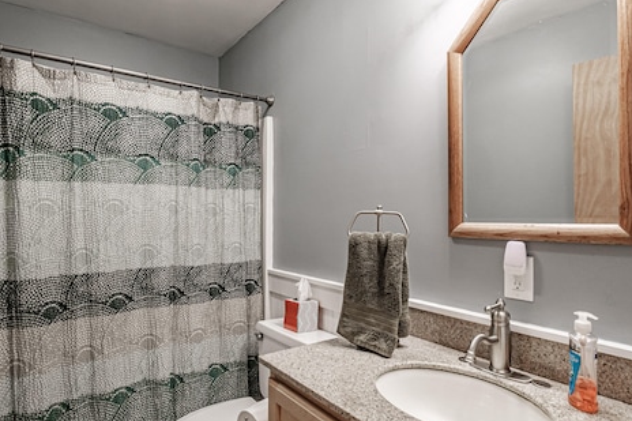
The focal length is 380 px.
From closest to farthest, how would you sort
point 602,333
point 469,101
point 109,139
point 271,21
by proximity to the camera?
point 602,333 < point 469,101 < point 109,139 < point 271,21

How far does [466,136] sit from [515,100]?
6.4 inches

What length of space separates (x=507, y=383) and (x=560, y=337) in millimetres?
180

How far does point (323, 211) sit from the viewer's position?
5.73 ft

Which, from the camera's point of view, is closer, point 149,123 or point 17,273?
point 17,273

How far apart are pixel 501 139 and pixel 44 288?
5.78 ft

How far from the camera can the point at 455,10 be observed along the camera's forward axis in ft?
4.09

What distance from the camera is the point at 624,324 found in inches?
35.6

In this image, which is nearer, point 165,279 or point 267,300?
point 165,279

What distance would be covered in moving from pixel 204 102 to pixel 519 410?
1.80m

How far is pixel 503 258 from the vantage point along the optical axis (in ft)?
3.67

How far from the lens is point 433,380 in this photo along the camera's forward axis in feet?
3.56

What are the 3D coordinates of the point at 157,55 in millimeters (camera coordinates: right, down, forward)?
(-1023, -996, 2419)

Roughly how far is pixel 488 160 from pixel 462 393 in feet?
2.21

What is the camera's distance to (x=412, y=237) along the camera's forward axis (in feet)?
4.51

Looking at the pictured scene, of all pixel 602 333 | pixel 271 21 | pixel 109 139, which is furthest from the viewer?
pixel 271 21

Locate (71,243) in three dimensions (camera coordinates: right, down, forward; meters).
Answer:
(-1.03, 0.14, 1.55)

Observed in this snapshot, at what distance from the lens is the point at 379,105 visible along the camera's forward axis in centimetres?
148

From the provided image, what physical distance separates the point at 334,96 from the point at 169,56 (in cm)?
139

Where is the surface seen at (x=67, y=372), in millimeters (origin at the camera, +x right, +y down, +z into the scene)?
(-1046, 681, 1530)

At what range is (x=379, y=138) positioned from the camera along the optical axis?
1.49 meters

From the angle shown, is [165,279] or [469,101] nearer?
[469,101]

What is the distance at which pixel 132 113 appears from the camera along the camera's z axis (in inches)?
67.6
